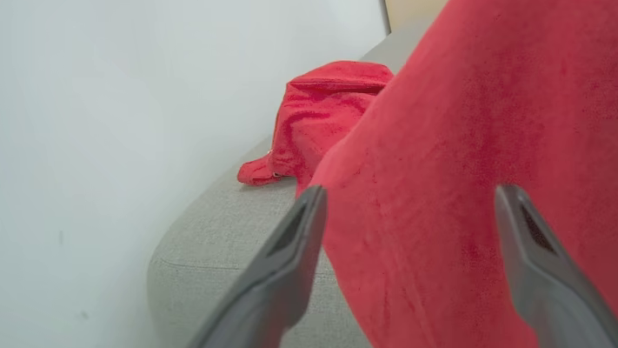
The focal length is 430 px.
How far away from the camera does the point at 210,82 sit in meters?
0.734

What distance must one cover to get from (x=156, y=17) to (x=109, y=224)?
288 millimetres

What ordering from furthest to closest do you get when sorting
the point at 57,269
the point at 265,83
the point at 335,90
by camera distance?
1. the point at 265,83
2. the point at 57,269
3. the point at 335,90

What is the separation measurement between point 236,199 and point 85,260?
0.191m

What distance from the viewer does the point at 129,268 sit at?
0.601m

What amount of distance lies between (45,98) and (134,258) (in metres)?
0.220

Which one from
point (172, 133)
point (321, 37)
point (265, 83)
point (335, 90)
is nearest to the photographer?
point (335, 90)

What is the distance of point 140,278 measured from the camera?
2.019ft

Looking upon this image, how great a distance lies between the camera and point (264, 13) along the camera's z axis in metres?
0.841

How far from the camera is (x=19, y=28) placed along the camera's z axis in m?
0.498

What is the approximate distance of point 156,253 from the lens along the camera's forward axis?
50.6cm

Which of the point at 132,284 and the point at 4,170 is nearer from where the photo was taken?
the point at 4,170

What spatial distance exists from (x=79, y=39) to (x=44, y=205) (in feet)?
0.638

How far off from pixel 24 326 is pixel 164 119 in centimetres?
30.2

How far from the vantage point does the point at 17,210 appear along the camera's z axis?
491 millimetres

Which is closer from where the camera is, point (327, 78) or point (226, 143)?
point (327, 78)

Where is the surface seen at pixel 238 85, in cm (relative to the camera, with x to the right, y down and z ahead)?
(-11.8, -15.4, 78.9)

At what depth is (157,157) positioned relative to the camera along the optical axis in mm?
647

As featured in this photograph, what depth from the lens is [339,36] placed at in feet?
3.559

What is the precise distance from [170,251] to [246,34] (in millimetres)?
458

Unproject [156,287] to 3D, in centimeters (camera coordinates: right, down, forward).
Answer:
(-15.6, 12.0, 48.2)

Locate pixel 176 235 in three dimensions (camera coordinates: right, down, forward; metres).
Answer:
(-0.145, 0.070, 0.514)
